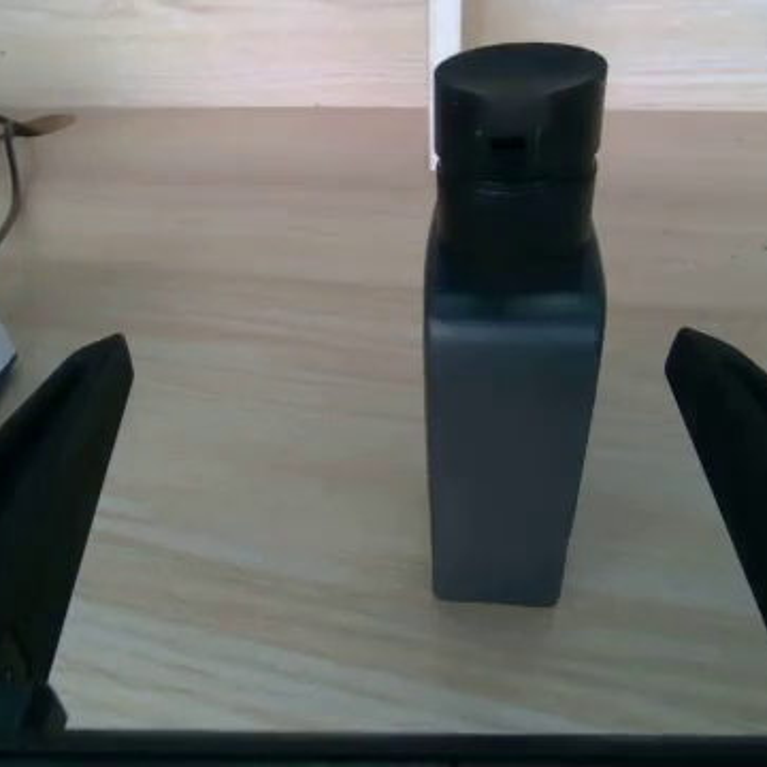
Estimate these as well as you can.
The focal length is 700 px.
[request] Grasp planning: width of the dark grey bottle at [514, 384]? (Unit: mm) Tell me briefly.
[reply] Best guess: 33 millimeters.
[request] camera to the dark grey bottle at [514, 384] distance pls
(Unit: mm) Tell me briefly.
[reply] Somewhere near 136 millimeters.
